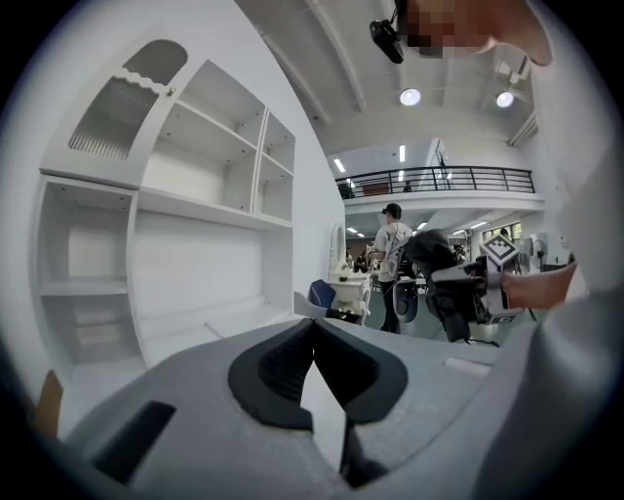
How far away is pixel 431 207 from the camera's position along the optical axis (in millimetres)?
3426

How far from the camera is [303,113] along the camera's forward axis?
1.434 m

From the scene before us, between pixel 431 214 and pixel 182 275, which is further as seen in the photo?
pixel 431 214

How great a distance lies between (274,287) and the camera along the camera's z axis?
2.947 feet

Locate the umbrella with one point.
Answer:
(441, 257)

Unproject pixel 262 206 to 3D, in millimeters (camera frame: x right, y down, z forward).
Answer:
(-330, -271, 941)

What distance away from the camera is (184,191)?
51.2cm

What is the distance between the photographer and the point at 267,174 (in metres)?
0.807

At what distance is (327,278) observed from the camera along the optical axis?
6.371ft

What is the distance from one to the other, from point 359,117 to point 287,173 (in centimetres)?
537.1

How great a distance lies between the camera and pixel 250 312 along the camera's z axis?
0.768m

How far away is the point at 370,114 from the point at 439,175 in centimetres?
303.4

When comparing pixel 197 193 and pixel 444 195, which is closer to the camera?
pixel 197 193

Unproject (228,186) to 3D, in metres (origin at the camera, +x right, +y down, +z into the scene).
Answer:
(-0.427, -0.312, 0.665)

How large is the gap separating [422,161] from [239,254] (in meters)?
6.765

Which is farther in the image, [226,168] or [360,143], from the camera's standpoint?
[360,143]

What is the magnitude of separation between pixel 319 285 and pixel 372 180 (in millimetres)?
4191

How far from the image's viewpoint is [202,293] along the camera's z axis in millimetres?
603
